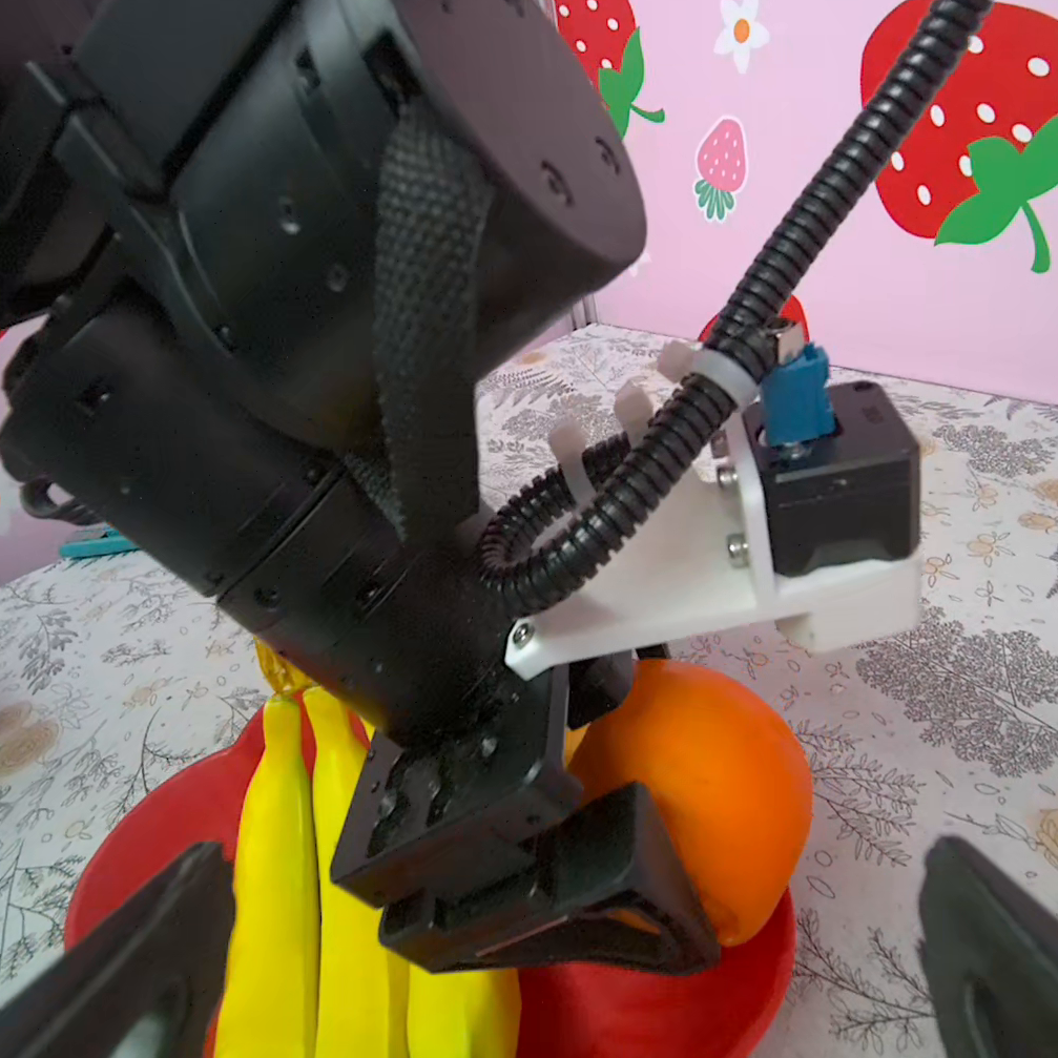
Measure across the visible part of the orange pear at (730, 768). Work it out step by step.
Real size ~ 3.8 cm
Edges: (667, 829), (783, 719)
Size in the image = sqrt((783 - 667)**2 + (829 - 719)**2) = 160 px
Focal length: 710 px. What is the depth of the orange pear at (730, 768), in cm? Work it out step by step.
Depth = focal length * real size / size in the image = 710 * 3.8 / 160 = 16.9 cm
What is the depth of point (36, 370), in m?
0.117
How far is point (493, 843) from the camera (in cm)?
14.5
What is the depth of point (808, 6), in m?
0.624
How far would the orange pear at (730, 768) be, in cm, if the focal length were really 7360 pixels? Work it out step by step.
Depth = focal length * real size / size in the image = 7360 * 3.8 / 160 = 174.8 cm
